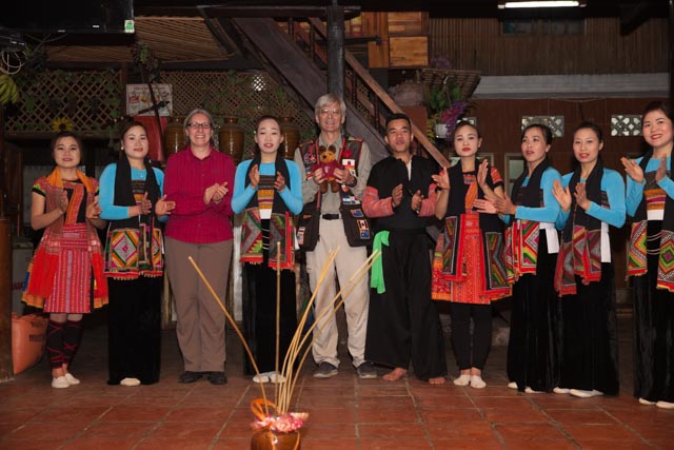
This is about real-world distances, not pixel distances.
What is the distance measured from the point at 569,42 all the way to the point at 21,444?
10.1m

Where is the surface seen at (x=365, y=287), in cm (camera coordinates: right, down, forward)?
(19, 42, 495)

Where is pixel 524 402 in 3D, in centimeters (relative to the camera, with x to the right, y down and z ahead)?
(107, 101, 420)

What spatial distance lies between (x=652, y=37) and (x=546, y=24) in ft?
5.22

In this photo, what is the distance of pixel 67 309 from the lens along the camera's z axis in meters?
4.67

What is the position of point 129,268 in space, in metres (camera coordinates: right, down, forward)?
(-1.33, 0.28, 4.71)

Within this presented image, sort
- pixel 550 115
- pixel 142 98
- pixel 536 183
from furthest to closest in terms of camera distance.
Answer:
pixel 550 115 → pixel 142 98 → pixel 536 183

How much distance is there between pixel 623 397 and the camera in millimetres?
4328

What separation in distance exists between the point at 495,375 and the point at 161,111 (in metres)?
5.19

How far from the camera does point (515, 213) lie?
443 cm

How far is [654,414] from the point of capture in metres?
3.93

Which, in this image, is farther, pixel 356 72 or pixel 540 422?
pixel 356 72

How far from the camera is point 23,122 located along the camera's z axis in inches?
341

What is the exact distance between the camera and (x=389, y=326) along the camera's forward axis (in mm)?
4855

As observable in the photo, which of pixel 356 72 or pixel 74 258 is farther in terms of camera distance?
pixel 356 72

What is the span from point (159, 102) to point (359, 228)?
4.46 m

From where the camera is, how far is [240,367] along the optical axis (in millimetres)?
5371

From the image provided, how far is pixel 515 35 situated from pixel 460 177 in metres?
7.39

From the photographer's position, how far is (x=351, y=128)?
685 cm

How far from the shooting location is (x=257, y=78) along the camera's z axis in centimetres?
841

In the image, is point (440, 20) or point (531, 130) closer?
point (531, 130)

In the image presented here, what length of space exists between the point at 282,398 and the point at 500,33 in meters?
9.67

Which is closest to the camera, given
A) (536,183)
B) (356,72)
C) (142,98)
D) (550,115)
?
(536,183)
